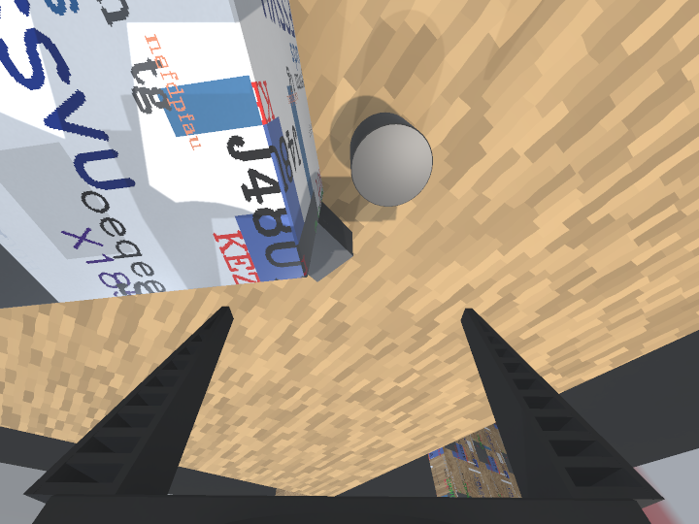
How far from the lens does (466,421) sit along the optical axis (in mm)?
334

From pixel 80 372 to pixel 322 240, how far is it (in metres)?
0.302

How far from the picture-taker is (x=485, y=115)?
0.143m

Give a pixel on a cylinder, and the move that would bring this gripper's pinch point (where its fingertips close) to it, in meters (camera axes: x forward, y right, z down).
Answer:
[389,160], offset (0.005, 0.019, -0.066)

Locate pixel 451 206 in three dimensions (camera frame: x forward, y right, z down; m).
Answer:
(0.172, 0.065, -0.035)

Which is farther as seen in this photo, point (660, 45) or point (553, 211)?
point (553, 211)

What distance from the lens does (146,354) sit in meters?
0.253

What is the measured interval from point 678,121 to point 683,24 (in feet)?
0.153

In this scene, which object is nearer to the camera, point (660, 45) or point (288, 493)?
point (660, 45)

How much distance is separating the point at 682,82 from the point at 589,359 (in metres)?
0.235

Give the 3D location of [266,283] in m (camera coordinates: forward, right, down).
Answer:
(0.206, -0.063, 0.017)

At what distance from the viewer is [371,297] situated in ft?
0.706

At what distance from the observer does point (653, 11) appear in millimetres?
120

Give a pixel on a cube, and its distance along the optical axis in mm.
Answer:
(329, 245), 153 mm

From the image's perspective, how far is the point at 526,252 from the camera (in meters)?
0.192

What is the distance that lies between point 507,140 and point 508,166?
0.015 metres

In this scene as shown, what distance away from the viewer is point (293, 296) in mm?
214

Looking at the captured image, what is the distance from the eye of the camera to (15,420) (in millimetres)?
321

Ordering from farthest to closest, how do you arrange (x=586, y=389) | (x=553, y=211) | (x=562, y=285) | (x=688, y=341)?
1. (x=586, y=389)
2. (x=688, y=341)
3. (x=562, y=285)
4. (x=553, y=211)
